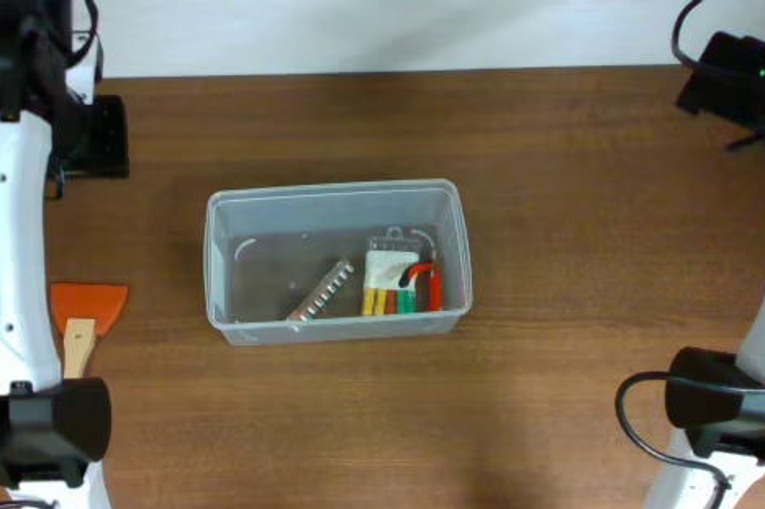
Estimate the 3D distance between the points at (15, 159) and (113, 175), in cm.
19.8
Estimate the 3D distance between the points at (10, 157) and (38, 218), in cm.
5.0
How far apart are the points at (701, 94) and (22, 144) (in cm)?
54.6
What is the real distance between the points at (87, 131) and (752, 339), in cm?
52.5
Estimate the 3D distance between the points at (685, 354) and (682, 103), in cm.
22.7
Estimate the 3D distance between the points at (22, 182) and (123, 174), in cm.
19.4
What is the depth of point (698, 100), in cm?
64.4
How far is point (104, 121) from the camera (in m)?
0.645
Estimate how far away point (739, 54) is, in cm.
61.0
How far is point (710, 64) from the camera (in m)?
0.635
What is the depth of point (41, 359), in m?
0.482
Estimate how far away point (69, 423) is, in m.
0.490
